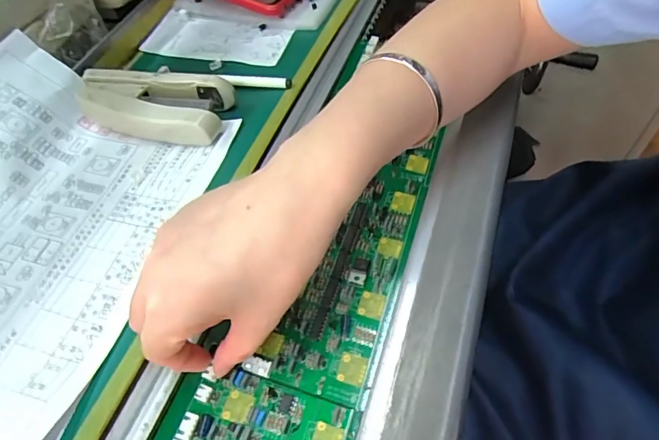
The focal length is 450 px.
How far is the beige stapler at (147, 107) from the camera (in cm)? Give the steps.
Opposite edges: (78, 97), (233, 106)
Real span ≈ 11.9 cm
Apparent span = √((233 - 78)² + (106 - 97)²) = 155 px
Distance from the camera = focal length × real span / apparent span = 450 × 11.9 / 155 = 34.5 cm
